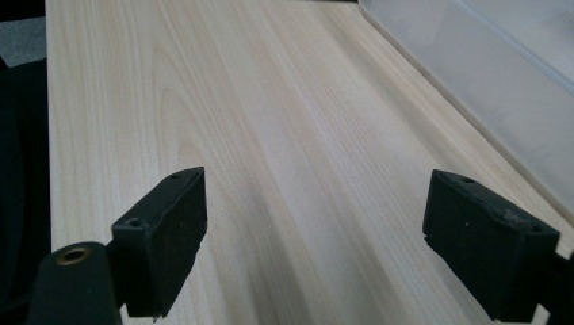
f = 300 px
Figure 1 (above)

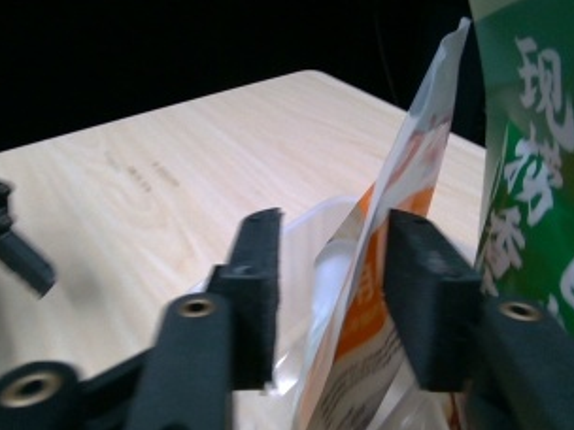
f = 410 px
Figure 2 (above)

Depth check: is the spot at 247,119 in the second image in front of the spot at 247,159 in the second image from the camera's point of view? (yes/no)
no
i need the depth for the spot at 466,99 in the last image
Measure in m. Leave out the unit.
1.286
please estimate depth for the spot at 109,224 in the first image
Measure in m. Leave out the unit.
0.138
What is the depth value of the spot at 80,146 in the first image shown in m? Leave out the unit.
0.160
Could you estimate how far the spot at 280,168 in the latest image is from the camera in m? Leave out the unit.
0.423
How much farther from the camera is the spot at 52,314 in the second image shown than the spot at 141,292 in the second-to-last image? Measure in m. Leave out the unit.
0.216
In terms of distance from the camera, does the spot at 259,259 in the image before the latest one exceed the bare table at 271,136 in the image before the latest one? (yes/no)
no
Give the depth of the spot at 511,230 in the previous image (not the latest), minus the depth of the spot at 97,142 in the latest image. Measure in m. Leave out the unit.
-0.393
